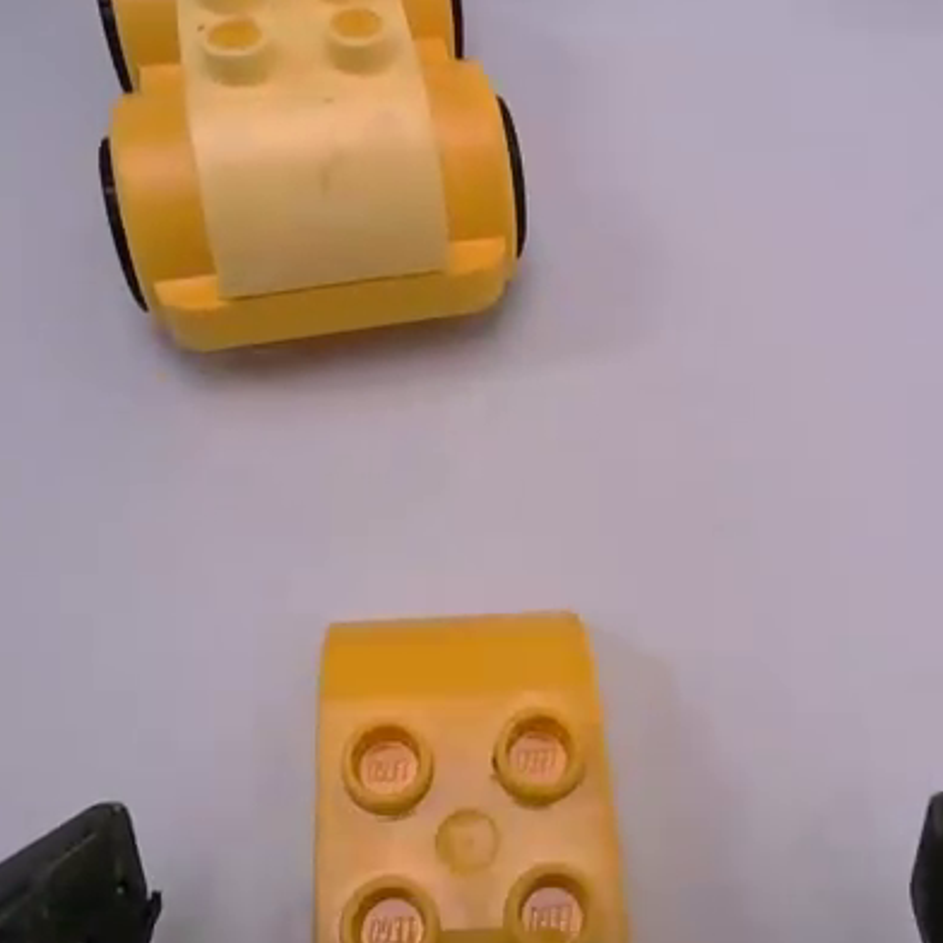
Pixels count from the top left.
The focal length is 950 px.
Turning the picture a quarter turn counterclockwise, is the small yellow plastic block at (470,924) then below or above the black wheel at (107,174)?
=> above
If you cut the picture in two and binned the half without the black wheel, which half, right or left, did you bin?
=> right
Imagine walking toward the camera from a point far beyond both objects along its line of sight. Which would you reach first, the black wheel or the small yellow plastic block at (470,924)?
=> the black wheel
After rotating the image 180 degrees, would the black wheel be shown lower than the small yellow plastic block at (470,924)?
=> yes
